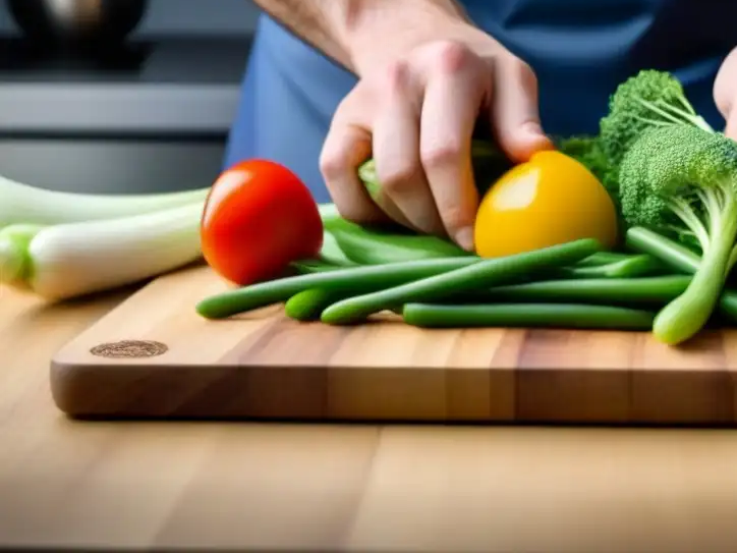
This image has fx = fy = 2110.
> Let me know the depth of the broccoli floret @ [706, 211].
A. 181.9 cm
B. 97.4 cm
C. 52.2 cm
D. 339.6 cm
B. 97.4 cm
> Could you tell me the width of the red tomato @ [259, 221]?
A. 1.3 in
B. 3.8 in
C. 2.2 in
C. 2.2 in
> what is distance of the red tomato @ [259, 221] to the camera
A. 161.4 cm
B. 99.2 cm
B. 99.2 cm
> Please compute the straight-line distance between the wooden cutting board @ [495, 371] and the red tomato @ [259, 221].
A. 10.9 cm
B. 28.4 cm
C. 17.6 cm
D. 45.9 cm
C. 17.6 cm
